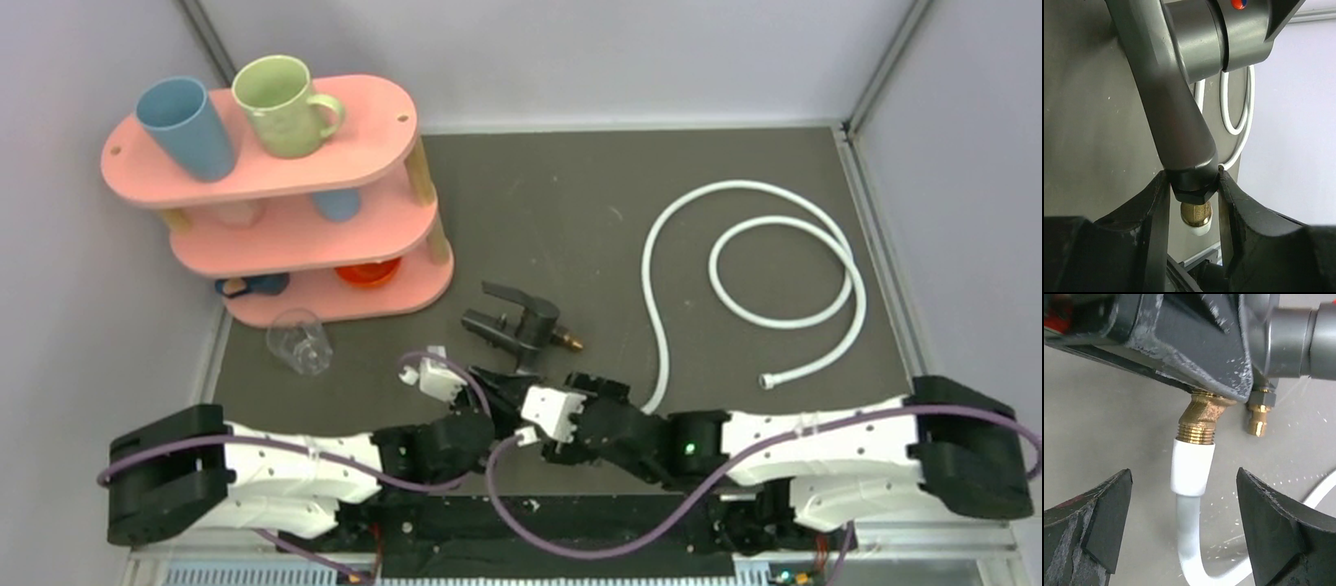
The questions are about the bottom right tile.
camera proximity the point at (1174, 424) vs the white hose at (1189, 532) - The white hose at (1189, 532)
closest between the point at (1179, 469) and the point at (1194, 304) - The point at (1194, 304)
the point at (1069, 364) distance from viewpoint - 18.2 cm
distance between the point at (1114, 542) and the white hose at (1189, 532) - 3.9 cm
